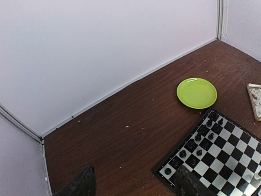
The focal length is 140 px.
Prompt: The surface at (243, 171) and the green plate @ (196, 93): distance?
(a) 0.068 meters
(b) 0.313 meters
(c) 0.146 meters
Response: b

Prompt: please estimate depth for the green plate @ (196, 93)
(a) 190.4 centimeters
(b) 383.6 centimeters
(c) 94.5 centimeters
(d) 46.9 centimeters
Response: d

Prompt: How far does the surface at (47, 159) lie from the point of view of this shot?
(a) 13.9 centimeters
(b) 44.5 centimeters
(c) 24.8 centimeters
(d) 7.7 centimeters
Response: b

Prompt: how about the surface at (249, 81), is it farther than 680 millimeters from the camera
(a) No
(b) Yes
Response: a

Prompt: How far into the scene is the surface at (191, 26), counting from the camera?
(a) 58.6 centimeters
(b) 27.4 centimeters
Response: a

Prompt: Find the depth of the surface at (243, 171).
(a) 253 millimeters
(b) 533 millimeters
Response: a

